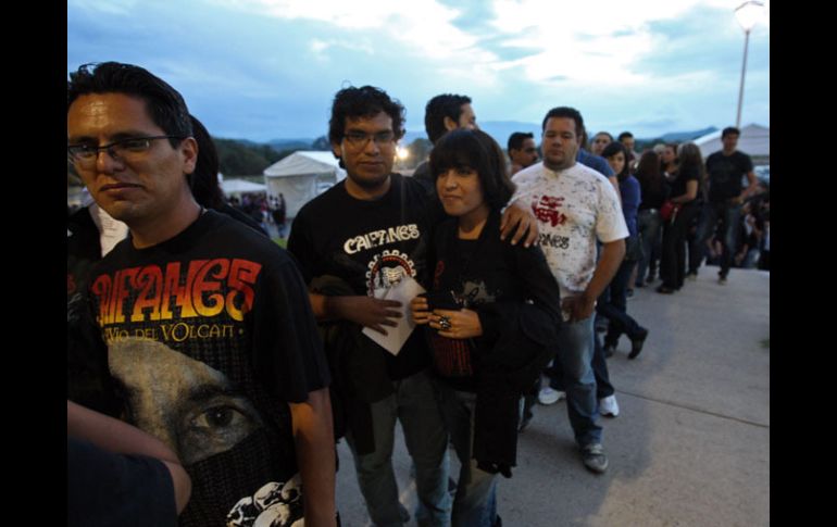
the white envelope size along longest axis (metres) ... 0.20
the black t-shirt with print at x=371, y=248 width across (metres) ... 0.54
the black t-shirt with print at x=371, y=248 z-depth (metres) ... 1.35
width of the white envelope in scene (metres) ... 0.13
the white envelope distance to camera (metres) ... 1.37
